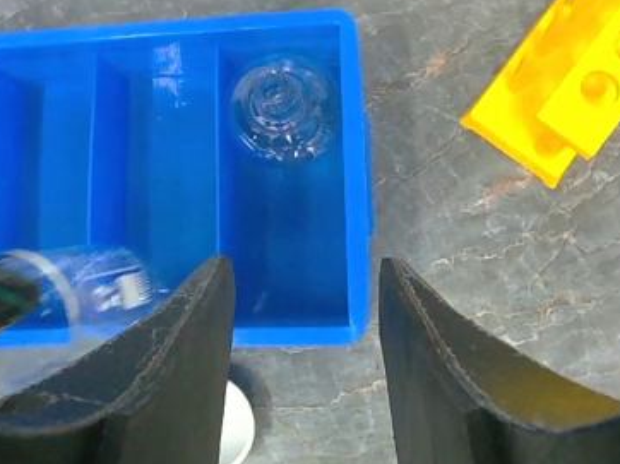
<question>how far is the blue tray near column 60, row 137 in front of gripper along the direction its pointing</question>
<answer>Estimated 265 mm.</answer>
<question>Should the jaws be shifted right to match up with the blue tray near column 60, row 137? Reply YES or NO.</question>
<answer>NO</answer>
